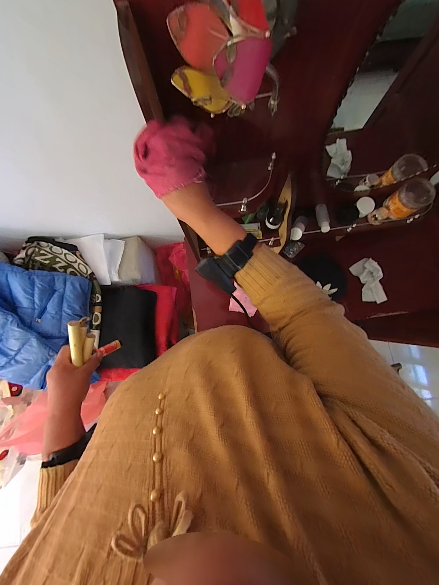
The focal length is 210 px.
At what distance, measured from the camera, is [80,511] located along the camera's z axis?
18.8cm

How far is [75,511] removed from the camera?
0.637ft

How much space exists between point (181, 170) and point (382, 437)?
1.133ft

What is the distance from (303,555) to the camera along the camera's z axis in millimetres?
115

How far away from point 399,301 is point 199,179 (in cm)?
125.4

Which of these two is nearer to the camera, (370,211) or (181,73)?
(181,73)

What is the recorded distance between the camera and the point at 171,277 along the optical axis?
3.255ft

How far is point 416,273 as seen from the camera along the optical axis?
3.065 ft

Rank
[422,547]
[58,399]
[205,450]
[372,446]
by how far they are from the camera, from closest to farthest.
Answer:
[422,547] < [372,446] < [205,450] < [58,399]

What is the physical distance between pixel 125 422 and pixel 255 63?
0.390 meters

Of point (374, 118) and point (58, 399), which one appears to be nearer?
point (58, 399)

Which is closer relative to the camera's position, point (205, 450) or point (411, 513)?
point (411, 513)

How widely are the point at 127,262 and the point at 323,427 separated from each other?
29.61 inches

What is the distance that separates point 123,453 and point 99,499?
34 mm

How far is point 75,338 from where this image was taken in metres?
0.399

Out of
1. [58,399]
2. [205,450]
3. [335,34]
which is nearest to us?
[205,450]

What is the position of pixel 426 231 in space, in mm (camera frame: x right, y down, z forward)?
(861, -255, 882)

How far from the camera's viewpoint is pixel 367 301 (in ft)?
2.508

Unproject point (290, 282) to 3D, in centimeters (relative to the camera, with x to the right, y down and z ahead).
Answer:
(10.1, -1.4, 30.5)

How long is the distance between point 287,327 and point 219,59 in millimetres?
293

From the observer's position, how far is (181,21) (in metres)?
0.194

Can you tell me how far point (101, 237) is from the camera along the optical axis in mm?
724

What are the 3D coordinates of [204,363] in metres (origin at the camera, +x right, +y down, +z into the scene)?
(-0.019, 0.089, 0.267)
